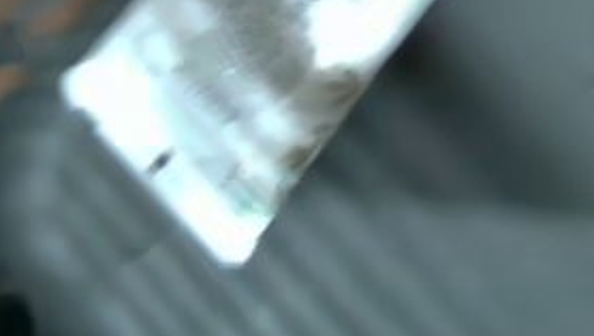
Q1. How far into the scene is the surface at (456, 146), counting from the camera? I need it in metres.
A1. Approximately 0.192 m.

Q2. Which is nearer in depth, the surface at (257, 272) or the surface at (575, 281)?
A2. The surface at (575, 281).

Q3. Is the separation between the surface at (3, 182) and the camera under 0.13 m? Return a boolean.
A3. False

